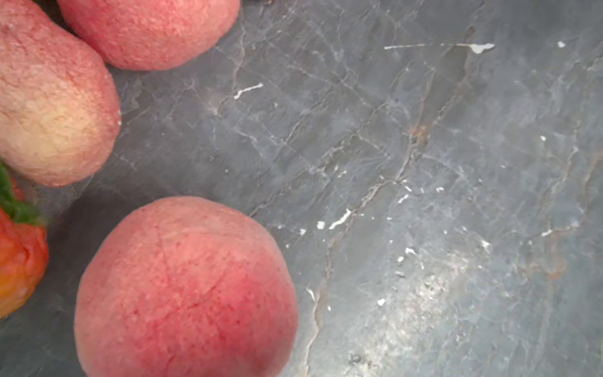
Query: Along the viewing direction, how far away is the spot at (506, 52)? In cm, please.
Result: I'd estimate 23.0 cm.
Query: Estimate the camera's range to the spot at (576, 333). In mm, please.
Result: Around 217 mm.
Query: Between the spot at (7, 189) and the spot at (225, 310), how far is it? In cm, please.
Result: ~8.5 cm
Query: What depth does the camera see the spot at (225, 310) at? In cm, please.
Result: About 10.6 cm.
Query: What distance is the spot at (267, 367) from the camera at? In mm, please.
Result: Around 120 mm.
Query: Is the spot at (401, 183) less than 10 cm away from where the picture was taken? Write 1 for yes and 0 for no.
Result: 0
